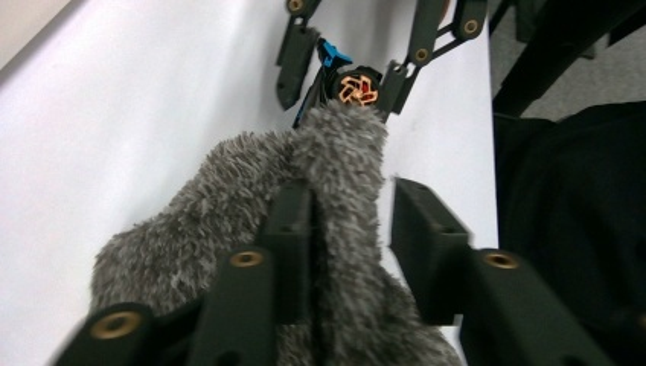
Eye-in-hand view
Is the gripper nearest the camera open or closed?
The nearest gripper's fingers are open.
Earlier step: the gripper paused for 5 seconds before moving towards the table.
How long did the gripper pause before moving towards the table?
5 seconds
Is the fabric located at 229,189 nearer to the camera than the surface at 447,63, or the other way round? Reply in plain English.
In the comparison between the surface at 447,63 and the fabric located at 229,189, the closer to the camera is the fabric located at 229,189.
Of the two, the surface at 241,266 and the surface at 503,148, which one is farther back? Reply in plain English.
Between the surface at 241,266 and the surface at 503,148, the object deeper in the scene is the surface at 503,148.
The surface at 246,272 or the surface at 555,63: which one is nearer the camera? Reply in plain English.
Depth-wise, of the surface at 246,272 and the surface at 555,63, the nearer is the surface at 246,272.
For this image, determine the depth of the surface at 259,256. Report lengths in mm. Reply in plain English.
The image puts the surface at 259,256 at a depth of 69 mm.
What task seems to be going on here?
Handling a fuzzy grey item with two grippers
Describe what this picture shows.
A fuzzy grey cloth-like item lies on a white surface between the dark fingers of a near gripper, with another black gripper and a small black, blue and orange object at its far end.
